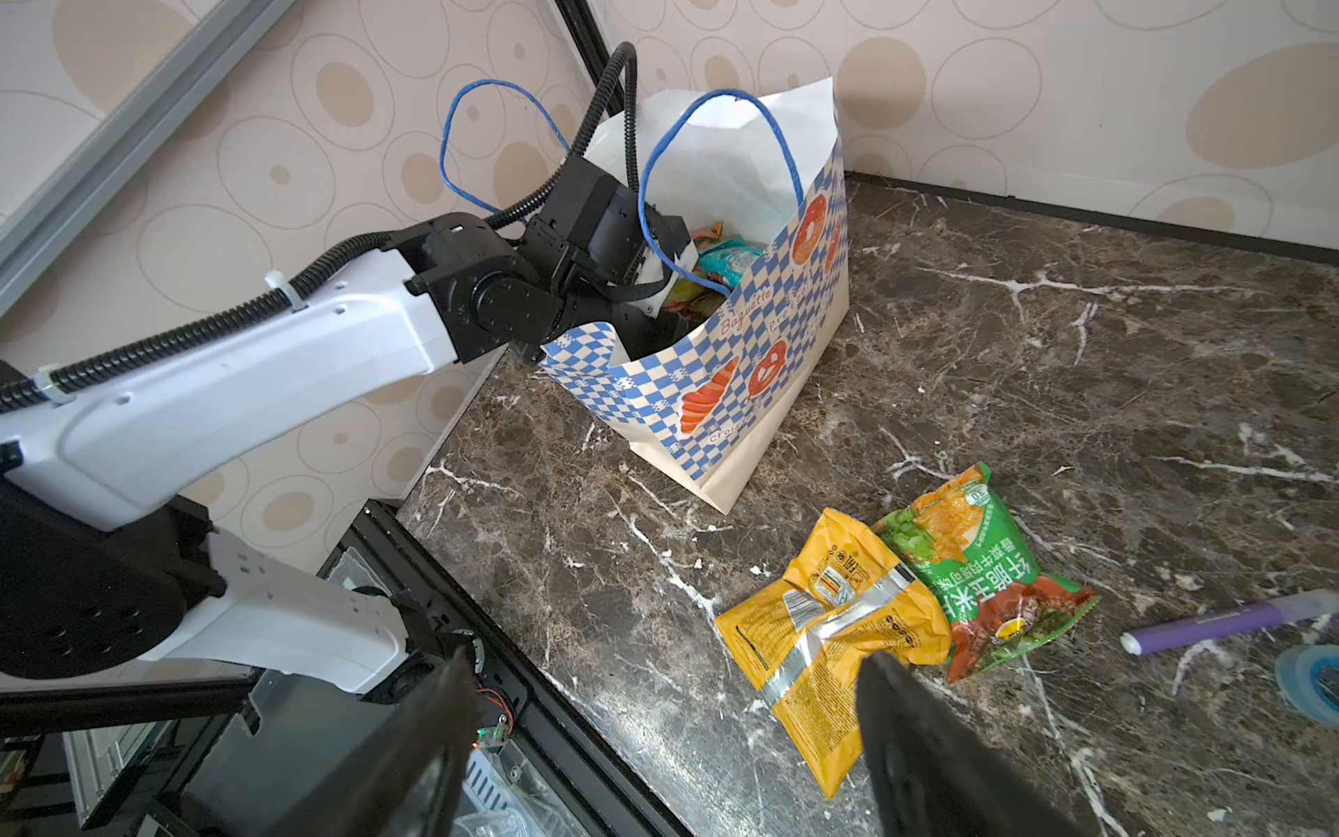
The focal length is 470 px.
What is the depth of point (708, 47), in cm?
64.3
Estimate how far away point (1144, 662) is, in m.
0.37
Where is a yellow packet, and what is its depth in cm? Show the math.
Pixel: (848, 605)
Opposite edges: (772, 710), (911, 571)
Size in pixels = sqrt((911 - 772)^2 + (710 - 571)^2) = 197 px
True size: about 16.6 cm
Distance = focal length * true size / size in pixels = 470 * 16.6 / 197 = 39.6 cm
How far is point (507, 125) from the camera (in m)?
0.69
